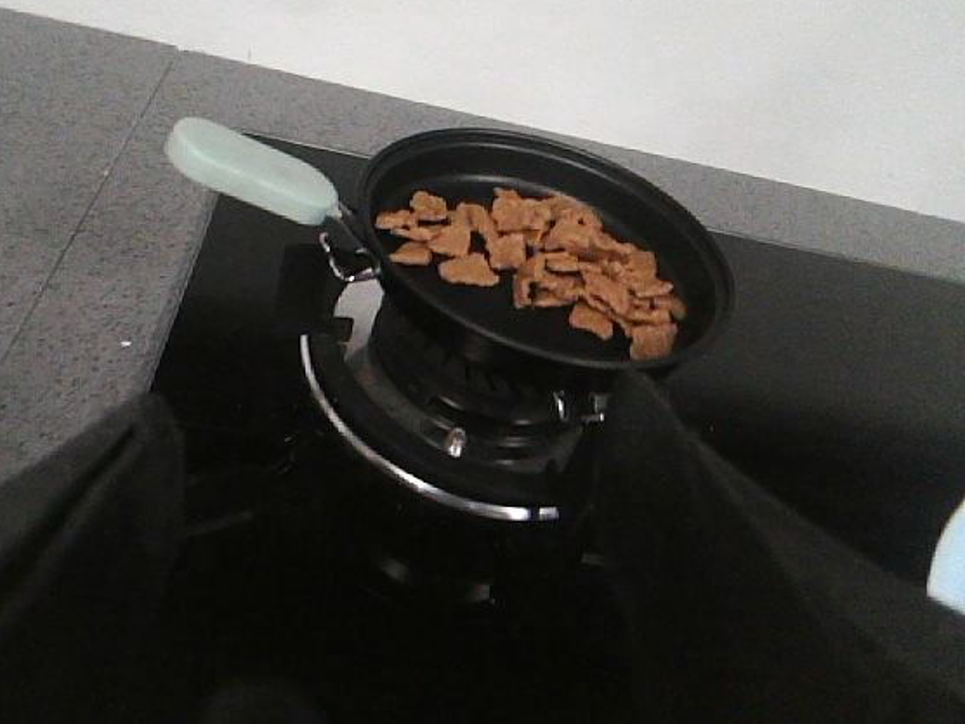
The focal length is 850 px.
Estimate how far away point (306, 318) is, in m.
0.374
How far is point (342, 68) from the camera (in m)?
0.617
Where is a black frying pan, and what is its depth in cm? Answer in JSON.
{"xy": [457, 164], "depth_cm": 41.7}
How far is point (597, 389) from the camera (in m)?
0.310
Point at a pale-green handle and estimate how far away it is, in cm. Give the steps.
Location: (219, 158)
Edges: (168, 136), (336, 209)
Apparent size = sqrt((336 - 168)^2 + (209 - 136)^2) = 183 px
True size ≈ 6.4 cm
Depth = focal length * true size / apparent size = 850 * 6.4 / 183 = 29.7 cm
